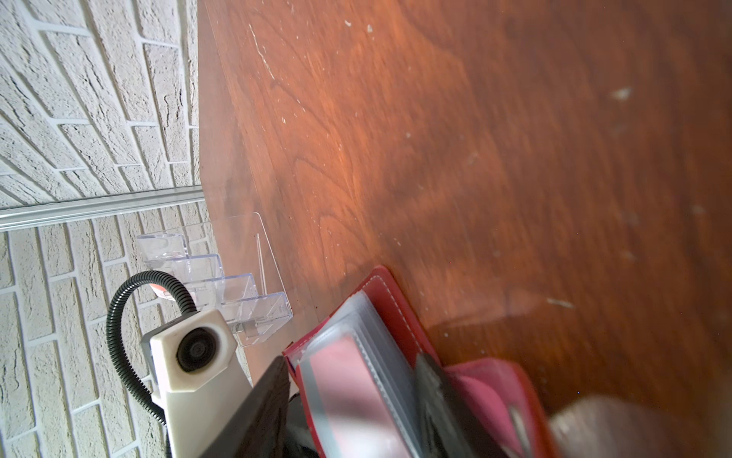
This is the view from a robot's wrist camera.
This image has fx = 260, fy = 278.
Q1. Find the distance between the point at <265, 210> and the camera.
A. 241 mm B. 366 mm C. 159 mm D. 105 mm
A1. A

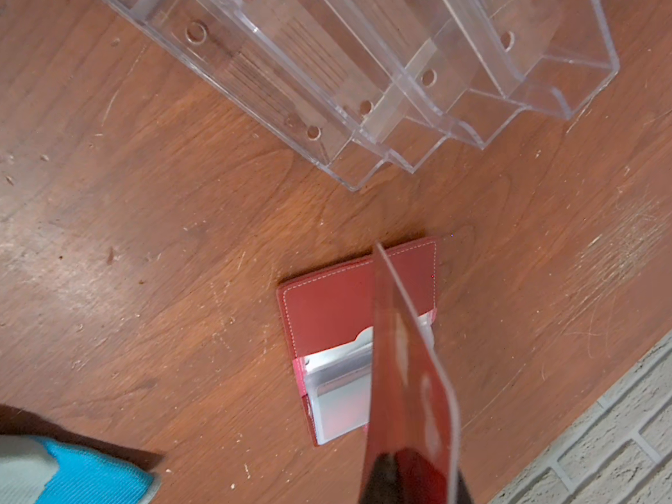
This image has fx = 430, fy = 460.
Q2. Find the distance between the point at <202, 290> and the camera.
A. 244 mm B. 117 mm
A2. A

